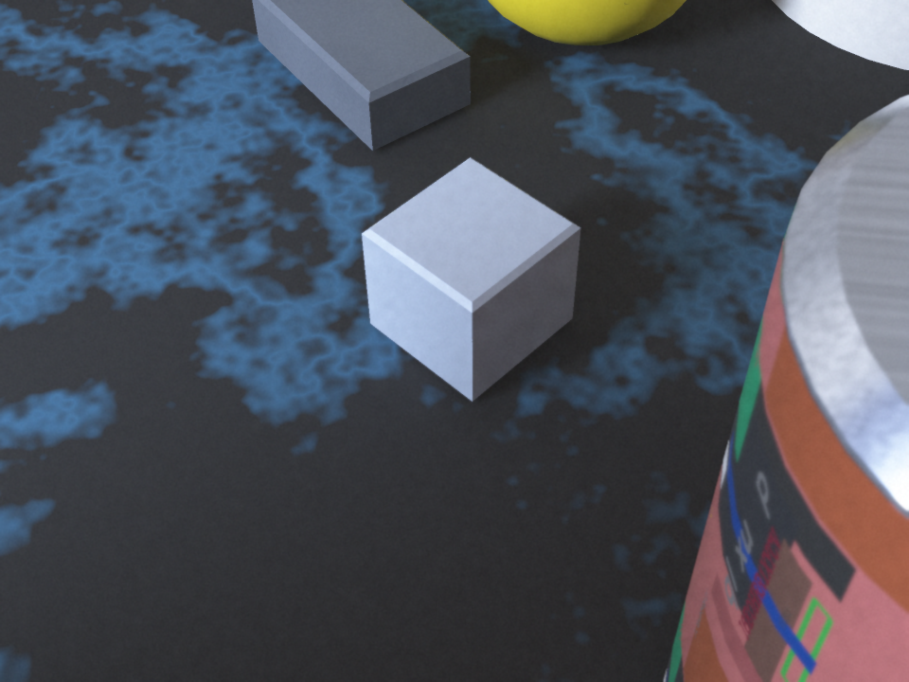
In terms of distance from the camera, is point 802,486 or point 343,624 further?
point 343,624

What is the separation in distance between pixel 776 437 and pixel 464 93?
188mm

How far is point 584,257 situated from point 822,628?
6.01 inches

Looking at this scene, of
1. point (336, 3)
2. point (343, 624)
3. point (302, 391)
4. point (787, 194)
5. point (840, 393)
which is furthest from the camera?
point (336, 3)

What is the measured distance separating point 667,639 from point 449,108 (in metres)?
0.140

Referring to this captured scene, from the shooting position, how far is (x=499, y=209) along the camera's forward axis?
23.3 centimetres

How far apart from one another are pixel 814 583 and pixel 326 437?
131 millimetres

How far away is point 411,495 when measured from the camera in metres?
0.226

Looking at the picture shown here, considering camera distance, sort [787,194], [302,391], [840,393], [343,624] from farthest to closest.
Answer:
1. [787,194]
2. [302,391]
3. [343,624]
4. [840,393]

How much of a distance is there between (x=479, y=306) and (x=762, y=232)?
8.2 cm

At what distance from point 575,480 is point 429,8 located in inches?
5.92

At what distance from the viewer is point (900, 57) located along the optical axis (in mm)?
302

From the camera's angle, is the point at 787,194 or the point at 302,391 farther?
the point at 787,194

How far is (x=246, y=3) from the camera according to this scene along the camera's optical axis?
1.067ft

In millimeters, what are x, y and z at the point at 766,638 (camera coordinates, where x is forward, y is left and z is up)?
(131, -33, -32)

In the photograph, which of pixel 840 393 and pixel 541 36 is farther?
pixel 541 36

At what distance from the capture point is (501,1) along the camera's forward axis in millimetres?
293

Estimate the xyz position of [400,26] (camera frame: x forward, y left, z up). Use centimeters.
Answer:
(29.0, 1.3, 7.4)

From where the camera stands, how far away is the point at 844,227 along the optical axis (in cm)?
11.4

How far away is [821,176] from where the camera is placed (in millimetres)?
122

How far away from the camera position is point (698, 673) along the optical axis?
0.159 meters

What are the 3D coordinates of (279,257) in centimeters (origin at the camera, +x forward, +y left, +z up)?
(26.5, 3.8, 1.8)

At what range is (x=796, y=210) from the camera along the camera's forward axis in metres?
0.121
